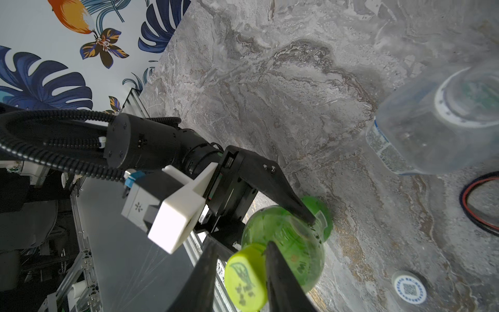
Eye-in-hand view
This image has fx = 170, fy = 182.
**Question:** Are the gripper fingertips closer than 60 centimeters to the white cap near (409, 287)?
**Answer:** Yep.

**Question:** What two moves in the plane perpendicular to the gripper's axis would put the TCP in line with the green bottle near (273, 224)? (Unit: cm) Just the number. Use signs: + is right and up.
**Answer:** (2.4, -2.2)

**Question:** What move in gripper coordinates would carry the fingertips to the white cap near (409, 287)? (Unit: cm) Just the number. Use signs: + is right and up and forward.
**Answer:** (20.5, -14.5, 6.2)

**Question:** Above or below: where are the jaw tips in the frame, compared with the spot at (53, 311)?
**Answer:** Above.

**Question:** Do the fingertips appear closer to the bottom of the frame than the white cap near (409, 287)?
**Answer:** Nope.

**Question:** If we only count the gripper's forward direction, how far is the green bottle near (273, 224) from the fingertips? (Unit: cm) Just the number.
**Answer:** 3.8

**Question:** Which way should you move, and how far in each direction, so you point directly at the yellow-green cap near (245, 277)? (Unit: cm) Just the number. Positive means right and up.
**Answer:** (0.1, -1.6)

